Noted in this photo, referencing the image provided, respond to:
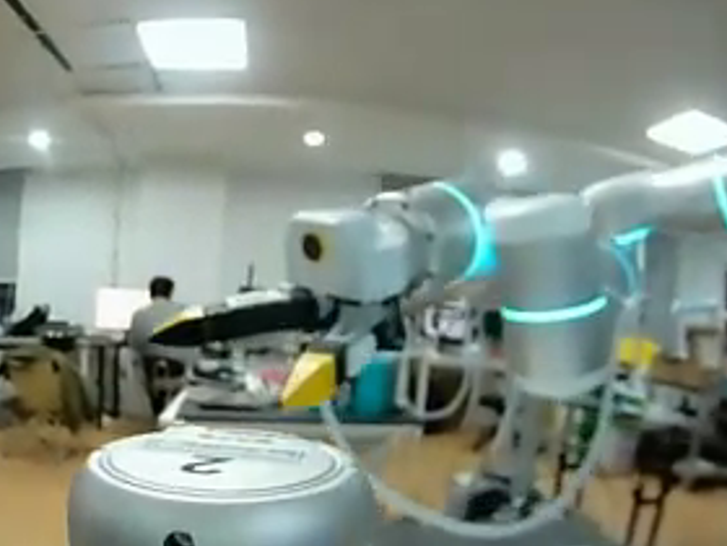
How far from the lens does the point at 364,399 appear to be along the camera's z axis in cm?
151.8

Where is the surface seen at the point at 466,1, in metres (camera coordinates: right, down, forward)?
(0.595, -1.402, 2.586)

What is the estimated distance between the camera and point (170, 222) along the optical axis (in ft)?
15.94

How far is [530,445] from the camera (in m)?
2.18

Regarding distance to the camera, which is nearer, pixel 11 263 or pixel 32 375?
pixel 32 375

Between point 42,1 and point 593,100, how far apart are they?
3.46 meters

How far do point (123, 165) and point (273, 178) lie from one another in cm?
143.7

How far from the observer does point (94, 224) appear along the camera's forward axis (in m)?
4.70

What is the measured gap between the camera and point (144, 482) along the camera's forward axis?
66 millimetres

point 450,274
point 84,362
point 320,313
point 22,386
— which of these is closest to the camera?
point 320,313

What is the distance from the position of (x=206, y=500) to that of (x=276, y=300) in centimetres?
38.3

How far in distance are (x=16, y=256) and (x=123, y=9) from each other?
307.6 centimetres

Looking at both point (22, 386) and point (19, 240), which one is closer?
point (22, 386)

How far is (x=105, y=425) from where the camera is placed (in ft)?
13.60

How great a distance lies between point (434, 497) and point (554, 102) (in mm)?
2779

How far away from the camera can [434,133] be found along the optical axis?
4.50 meters

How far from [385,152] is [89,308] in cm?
306.5

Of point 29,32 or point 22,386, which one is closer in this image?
point 29,32

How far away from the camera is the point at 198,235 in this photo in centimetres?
490.2

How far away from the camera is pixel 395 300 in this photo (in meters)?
0.45

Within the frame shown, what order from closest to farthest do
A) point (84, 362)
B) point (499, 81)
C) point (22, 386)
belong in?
point (22, 386), point (499, 81), point (84, 362)

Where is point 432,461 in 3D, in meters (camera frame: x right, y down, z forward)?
(0.538, 1.335, 3.828)

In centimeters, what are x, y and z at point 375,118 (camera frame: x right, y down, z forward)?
(13.0, -121.1, 422.6)
